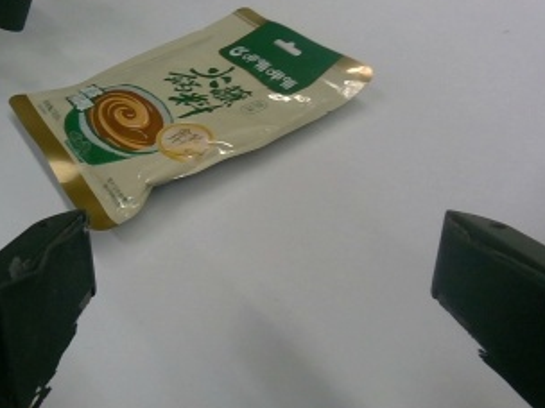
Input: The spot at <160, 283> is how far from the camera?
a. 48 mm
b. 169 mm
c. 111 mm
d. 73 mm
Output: b
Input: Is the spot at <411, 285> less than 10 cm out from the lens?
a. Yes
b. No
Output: b
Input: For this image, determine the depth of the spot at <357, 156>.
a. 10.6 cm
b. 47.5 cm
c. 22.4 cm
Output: c
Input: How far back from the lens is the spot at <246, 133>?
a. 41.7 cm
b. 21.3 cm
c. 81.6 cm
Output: b
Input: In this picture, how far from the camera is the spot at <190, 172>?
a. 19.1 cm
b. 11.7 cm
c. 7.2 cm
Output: a
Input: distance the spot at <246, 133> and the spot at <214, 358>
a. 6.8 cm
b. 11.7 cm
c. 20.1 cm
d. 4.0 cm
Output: b
